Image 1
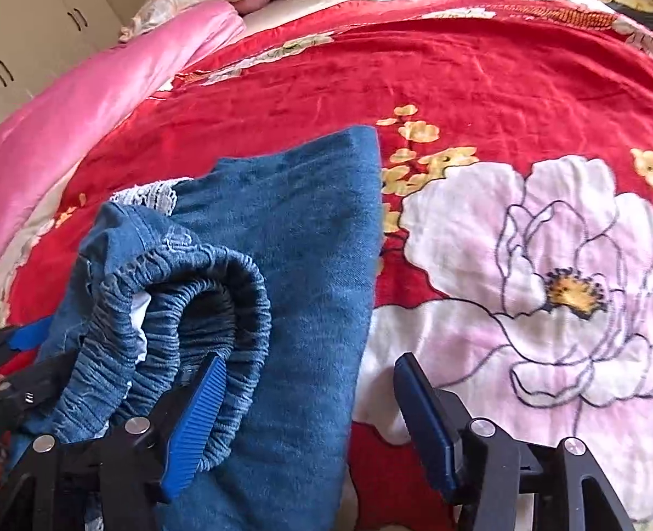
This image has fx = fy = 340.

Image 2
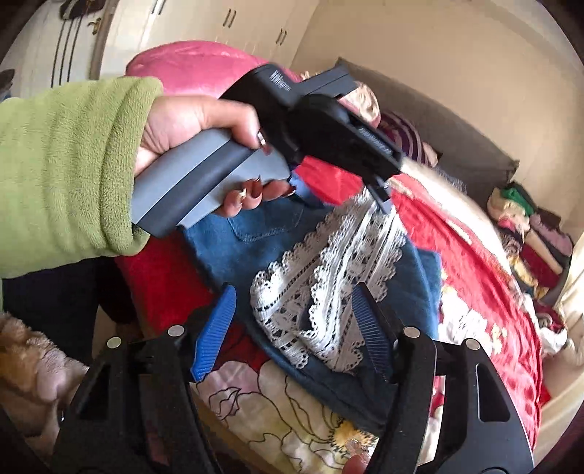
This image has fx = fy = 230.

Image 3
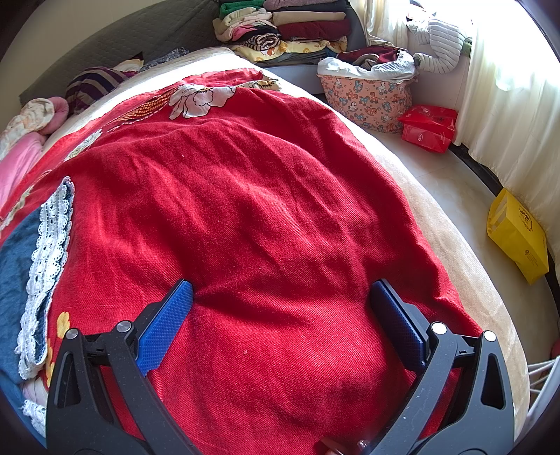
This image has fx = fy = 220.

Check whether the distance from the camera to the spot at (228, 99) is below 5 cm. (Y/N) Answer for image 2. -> N
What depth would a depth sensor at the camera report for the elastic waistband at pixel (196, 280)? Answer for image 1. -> Estimated at 11.2 cm.
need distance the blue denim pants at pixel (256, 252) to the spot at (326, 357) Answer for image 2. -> Straight line: 10.3 cm.
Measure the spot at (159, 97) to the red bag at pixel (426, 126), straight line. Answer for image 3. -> Close to 112.3 cm.
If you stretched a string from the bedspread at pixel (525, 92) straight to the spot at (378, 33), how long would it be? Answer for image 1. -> About 22.0 cm.
